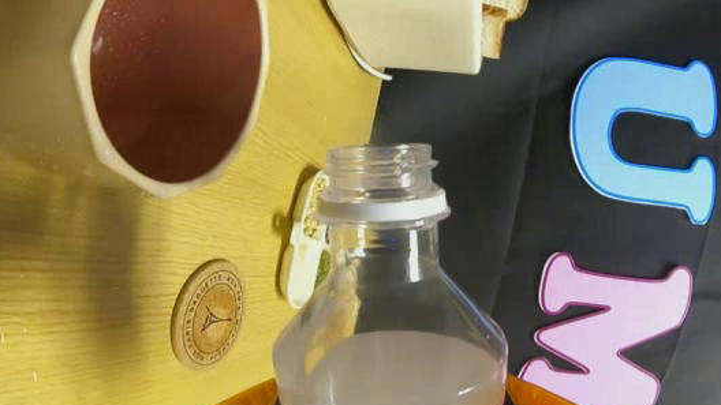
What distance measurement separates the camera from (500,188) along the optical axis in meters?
0.681

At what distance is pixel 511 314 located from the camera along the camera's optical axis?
0.666 m

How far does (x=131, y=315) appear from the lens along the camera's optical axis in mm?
220

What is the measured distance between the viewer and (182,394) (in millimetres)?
256

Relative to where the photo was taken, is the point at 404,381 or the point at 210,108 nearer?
the point at 404,381

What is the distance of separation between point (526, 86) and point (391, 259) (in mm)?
673

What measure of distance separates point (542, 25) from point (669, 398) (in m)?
0.814

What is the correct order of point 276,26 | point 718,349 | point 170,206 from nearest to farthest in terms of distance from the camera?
1. point 170,206
2. point 276,26
3. point 718,349

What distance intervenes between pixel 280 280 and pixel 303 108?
18.5 centimetres

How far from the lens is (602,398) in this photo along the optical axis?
0.622 meters

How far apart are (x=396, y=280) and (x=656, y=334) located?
741 millimetres

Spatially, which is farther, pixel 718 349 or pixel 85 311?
pixel 718 349

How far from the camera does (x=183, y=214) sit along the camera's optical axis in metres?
0.266

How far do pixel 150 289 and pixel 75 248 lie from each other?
6.3 centimetres

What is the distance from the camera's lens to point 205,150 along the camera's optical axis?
13.1 centimetres

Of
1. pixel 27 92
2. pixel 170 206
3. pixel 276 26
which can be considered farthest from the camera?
pixel 276 26

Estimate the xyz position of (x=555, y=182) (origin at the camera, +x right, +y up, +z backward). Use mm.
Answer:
(308, 36, -663)

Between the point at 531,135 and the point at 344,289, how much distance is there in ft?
2.122

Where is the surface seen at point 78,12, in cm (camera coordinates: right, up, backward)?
(-6.1, 4.5, -7.3)

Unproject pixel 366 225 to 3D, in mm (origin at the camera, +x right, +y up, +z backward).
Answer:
(1, -6, -104)

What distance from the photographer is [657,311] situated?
61.2cm

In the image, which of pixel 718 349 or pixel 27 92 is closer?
pixel 27 92

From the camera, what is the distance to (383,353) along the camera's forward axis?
0.099 m
